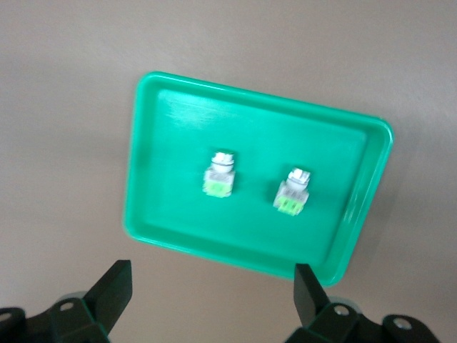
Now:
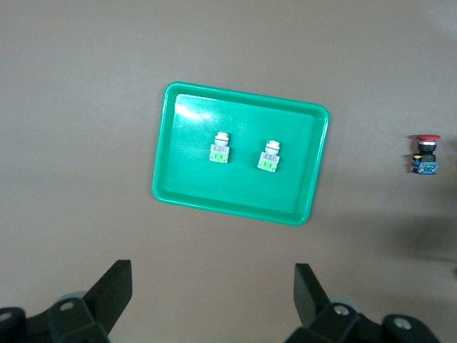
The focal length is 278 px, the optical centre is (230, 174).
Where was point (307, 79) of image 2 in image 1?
[364, 73]
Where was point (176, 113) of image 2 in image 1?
[157, 118]
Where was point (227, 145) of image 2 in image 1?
[231, 171]
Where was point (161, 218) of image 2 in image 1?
[140, 257]
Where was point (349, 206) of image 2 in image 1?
[403, 263]
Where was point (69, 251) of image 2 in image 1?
[26, 287]
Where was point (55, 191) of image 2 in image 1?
[0, 214]
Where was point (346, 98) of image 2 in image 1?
[424, 107]
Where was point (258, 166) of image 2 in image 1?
[275, 205]
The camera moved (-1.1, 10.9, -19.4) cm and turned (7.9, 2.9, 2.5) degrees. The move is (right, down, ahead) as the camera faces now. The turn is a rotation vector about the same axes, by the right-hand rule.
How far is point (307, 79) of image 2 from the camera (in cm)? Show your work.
Match in image 1: (364, 73)
Lens distortion: small
Corrected for the turn = (364, 73) rotated by (-7.9, -2.9, -2.5) degrees = (339, 111)
Parallax in x = 339 − 307 = 32 px
Pixels from centre = 339 − 230 = 109 px
Depth = (focal length × move right − pixels from centre × move ahead) ÷ parallax = (278 × (-1.1) − 109 × (-19.4)) ÷ 32 = (-305.8 − (-2114.6)) ÷ 32 = 1808.8 ÷ 32 = 56.5 cm
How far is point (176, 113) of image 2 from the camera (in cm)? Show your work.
Match in image 1: (157, 118)
Lens distortion: small
Corrected for the turn = (157, 118) rotated by (-7.9, -2.9, -2.5) degrees = (142, 160)
Parallax in y = 160 − 113 = 47 px
Pixels from centre = 160 − 174 = -14 px
Depth = (focal length × move down − pixels from centre × move ahead) ÷ parallax = (278 × 10.9 − (-14) × (-19.4)) ÷ 47 = (3030.2 − 271.6) ÷ 47 = 2758.6 ÷ 47 = 58.7 cm
